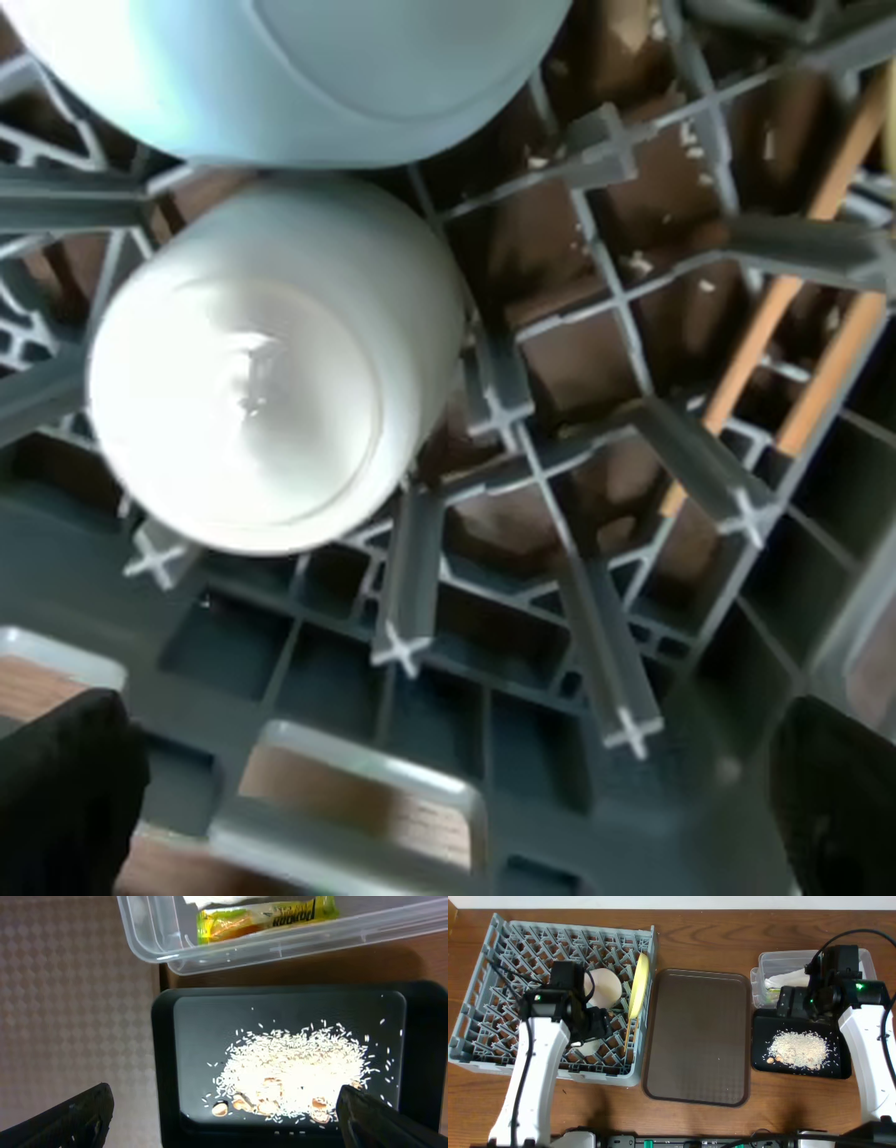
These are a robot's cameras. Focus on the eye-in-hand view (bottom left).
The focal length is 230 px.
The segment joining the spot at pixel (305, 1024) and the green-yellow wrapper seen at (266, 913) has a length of 12.0 cm.
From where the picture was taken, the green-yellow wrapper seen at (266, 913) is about 21.4 cm away.
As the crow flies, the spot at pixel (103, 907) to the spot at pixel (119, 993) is 9.6 cm.
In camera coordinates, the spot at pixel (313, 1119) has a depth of 25.9 cm.
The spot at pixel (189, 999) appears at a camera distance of 25.4 cm.
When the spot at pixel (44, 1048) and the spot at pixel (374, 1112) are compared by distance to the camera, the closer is the spot at pixel (374, 1112).
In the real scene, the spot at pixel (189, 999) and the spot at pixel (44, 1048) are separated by 19.7 cm, point to point.
